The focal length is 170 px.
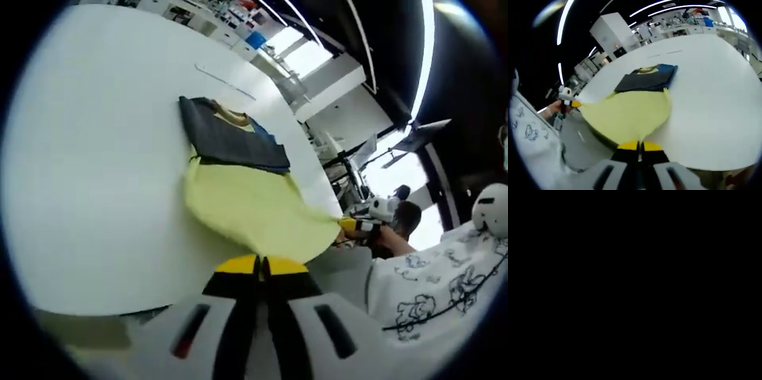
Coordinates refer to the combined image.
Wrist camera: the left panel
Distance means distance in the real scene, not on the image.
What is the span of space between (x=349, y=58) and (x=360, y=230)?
192.58 inches

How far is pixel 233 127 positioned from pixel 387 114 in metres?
5.265

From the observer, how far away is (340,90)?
3.641m

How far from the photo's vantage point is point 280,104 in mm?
907

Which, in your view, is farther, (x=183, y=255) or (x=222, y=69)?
(x=222, y=69)

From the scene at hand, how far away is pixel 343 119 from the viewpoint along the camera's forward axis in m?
4.322

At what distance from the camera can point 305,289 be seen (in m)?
0.072

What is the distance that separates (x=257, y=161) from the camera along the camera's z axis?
388 mm

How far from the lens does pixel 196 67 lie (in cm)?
42.1

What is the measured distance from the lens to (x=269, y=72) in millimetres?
2546

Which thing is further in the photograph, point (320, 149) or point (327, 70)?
point (327, 70)

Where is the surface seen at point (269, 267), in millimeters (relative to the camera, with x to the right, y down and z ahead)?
(6, 53, 99)

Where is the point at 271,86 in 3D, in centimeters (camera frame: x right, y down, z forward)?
(7.5, -69.5, 101.5)

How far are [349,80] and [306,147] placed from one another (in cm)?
416.8

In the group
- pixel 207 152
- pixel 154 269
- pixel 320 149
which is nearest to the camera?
pixel 154 269

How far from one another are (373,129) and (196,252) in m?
5.219

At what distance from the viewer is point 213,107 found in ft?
1.205
